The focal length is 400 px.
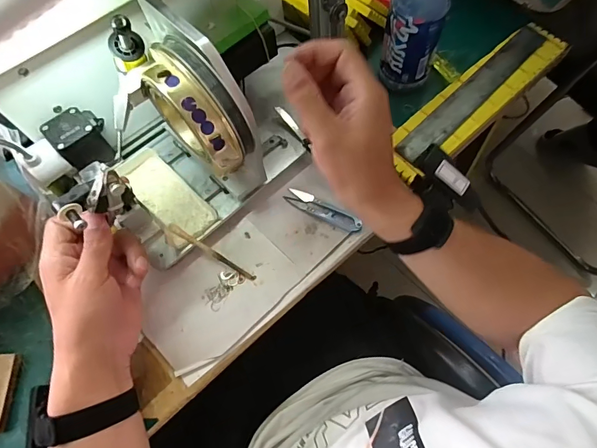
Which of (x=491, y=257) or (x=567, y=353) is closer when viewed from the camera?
(x=567, y=353)

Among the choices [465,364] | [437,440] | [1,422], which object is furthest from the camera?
[465,364]

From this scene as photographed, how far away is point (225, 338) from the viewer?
1.415 ft

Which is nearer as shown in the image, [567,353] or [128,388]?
[567,353]

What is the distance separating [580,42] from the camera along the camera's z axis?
75.7 cm

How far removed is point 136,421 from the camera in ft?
1.275

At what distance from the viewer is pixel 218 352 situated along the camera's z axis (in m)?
0.426

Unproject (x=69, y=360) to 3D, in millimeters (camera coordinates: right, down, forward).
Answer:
(-189, 113, 354)

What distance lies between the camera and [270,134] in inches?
20.18

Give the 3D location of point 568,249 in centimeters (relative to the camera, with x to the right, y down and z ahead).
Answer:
(76.3, 7.2, 106.4)

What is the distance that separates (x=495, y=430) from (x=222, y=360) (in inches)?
10.43

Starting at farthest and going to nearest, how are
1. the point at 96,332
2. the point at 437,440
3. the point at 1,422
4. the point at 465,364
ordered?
the point at 465,364 > the point at 1,422 > the point at 96,332 > the point at 437,440

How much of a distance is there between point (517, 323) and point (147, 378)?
1.286ft

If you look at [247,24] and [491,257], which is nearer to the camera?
[491,257]

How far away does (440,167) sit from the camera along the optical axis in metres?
0.360

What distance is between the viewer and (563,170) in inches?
42.83

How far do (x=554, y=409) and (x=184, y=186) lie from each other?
0.419 meters

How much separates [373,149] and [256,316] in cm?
22.5

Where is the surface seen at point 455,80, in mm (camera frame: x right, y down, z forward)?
(219, -199, 539)

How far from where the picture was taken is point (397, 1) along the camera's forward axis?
0.456 m

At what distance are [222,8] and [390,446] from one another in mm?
466

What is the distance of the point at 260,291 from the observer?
0.452 m

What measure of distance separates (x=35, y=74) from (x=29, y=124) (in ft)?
0.170
